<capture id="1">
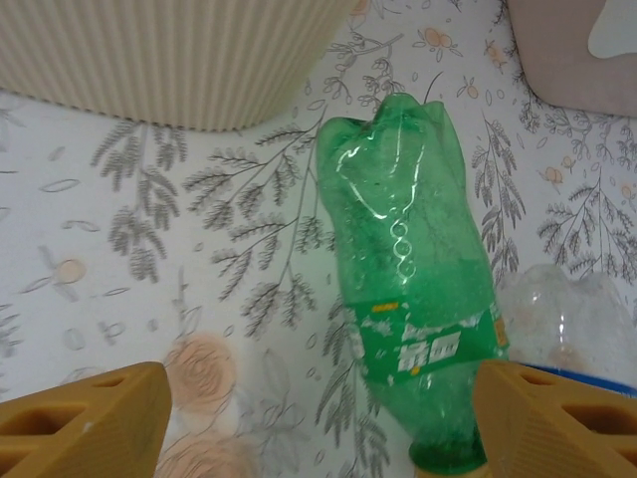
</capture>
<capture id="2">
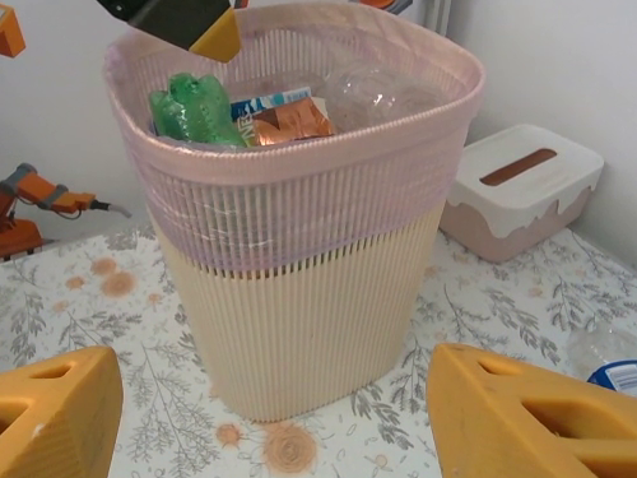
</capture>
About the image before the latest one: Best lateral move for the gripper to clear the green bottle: left.
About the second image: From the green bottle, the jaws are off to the right as seen in the photo.
